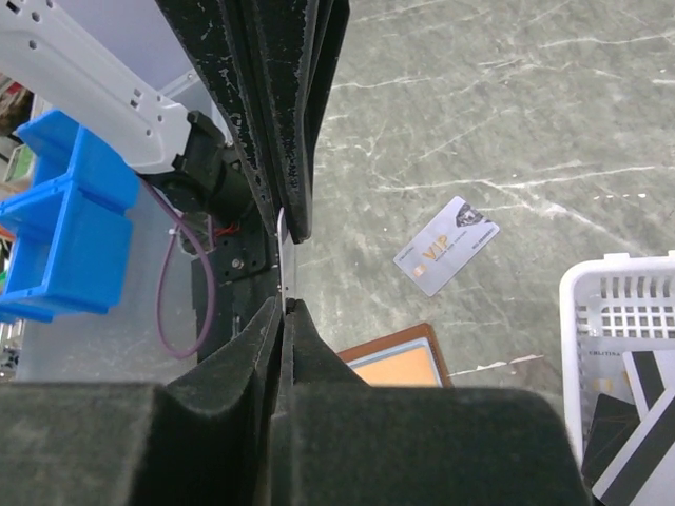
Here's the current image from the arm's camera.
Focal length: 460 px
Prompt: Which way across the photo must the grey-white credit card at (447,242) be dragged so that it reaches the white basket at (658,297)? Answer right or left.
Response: right

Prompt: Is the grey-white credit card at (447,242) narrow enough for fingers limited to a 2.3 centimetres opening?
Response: nope

